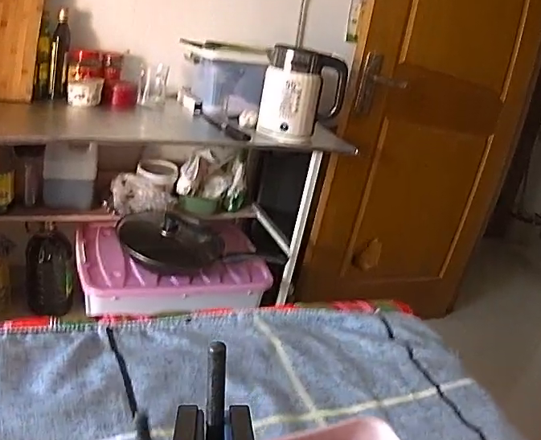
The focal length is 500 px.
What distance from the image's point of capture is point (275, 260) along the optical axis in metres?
1.480

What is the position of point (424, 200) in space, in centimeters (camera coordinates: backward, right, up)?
(-168.8, 54.3, 7.8)

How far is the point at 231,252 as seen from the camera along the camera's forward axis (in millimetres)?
1488

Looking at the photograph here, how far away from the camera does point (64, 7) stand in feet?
4.191

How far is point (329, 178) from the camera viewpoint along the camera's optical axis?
58.28 inches

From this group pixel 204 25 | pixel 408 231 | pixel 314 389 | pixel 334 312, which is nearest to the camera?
pixel 314 389

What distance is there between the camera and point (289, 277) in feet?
4.779

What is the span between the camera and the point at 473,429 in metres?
0.463

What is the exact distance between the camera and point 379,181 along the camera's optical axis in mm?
1563

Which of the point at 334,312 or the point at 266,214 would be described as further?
the point at 266,214

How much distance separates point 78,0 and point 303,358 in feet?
4.138

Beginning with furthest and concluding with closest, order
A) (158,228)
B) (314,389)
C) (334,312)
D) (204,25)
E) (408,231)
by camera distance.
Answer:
1. (408,231)
2. (204,25)
3. (158,228)
4. (334,312)
5. (314,389)

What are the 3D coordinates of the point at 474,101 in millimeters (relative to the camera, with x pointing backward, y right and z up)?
(-1568, 701, 420)

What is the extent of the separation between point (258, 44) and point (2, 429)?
1456mm

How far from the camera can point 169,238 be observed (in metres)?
1.330

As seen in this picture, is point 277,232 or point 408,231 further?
point 408,231

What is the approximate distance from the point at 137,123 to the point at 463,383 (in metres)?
0.979

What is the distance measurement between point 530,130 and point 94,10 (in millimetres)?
2801

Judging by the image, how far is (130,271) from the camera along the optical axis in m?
1.302

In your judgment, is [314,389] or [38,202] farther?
[38,202]

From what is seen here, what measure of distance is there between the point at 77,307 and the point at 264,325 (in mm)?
1116

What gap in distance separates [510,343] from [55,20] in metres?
2.194

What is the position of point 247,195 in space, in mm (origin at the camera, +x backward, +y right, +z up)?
(-1649, -74, 80)
